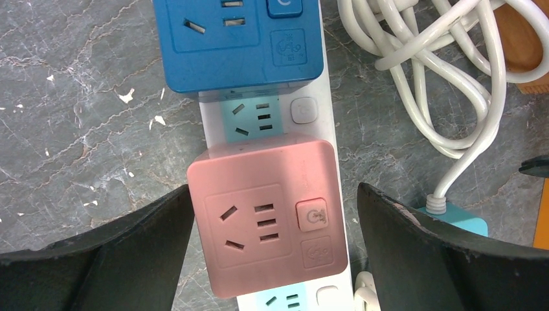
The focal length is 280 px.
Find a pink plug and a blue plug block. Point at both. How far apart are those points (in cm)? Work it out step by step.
Pink plug: at (263, 184), depth ≈ 11.0 cm
Blue plug block: at (458, 217), depth ≈ 19.3 cm
Difference in the image plane ≈ 13.5 cm
Depth difference = 19.3 − 11.0 = 8.3 cm
Straight-line distance = √(difference in the image plane² + depth difference²) = √(13.5² + 8.3²) = 15.8 cm
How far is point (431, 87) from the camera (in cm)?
20.6
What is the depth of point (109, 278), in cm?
7.3
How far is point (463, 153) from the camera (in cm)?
19.0
